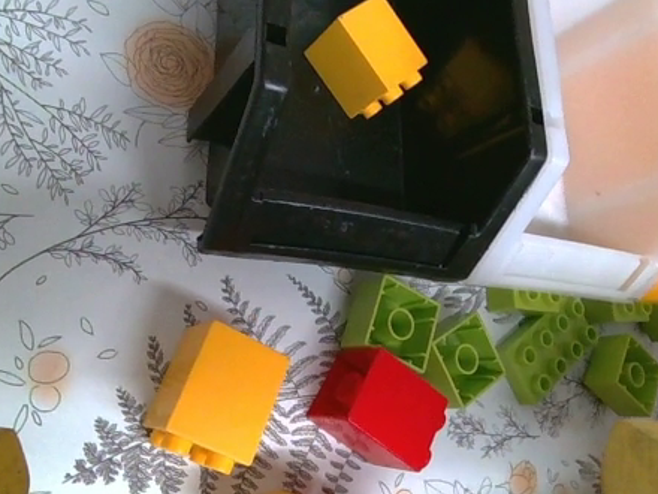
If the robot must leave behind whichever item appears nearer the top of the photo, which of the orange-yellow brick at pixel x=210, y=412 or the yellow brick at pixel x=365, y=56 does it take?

The orange-yellow brick.

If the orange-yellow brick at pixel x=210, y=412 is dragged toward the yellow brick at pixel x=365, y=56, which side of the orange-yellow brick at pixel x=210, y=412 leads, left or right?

Right.

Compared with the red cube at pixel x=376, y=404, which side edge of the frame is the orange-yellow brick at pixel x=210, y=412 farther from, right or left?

Right.

